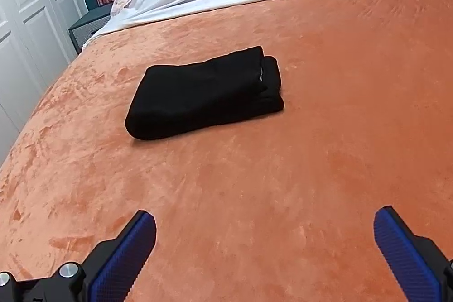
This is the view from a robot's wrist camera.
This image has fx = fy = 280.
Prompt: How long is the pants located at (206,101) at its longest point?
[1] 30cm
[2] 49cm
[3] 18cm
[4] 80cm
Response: [1] 30cm

